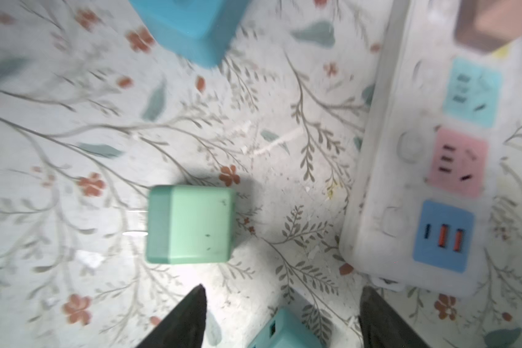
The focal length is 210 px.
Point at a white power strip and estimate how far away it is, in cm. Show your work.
Position in the image: (414, 238)
Endpoints: (405, 284), (458, 46)
Size in pixels = √((458 - 405)² + (284 - 46)²) = 244 px
Real size ≈ 13.8 cm
Depth = focal length · real size / size in pixels = 210 · 13.8 / 244 = 11.9 cm
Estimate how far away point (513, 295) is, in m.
0.156
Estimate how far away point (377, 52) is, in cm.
15.4
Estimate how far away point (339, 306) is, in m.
0.145
